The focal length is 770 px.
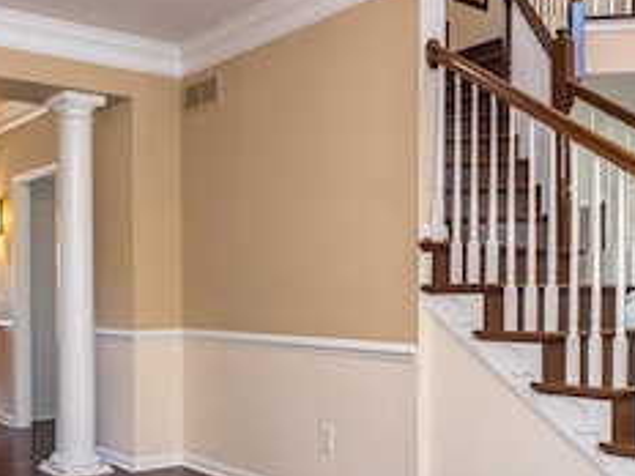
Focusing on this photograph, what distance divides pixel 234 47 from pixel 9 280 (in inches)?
113

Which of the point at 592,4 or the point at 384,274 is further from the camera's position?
the point at 592,4

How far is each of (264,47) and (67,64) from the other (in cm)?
114

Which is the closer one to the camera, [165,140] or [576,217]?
[576,217]

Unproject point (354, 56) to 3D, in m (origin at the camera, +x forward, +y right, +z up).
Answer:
(3.90, 0.13, 0.86)

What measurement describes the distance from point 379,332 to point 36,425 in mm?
3463

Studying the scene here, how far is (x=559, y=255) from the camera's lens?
3756mm

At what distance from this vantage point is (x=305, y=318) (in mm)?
4048

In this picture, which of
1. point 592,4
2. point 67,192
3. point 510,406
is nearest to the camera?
point 510,406

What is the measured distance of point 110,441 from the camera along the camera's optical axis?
4704 millimetres

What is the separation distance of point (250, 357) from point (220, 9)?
1.93 metres

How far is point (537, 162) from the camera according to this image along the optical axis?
415 cm

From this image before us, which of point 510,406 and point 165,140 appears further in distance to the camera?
point 165,140

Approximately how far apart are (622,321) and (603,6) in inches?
123

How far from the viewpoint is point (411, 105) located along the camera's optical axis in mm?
3659

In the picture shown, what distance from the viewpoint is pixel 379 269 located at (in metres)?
3.75

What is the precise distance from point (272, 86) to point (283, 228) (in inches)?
30.7

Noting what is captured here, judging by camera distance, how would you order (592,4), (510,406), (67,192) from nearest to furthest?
(510,406) → (67,192) → (592,4)

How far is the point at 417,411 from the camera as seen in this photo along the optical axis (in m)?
3.54

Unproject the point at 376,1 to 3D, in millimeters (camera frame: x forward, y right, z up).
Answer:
(3822, 224, 1084)

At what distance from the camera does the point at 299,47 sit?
4150 millimetres

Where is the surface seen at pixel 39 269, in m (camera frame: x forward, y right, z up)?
(6.10, -2.34, -0.26)

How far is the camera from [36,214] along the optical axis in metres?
6.08
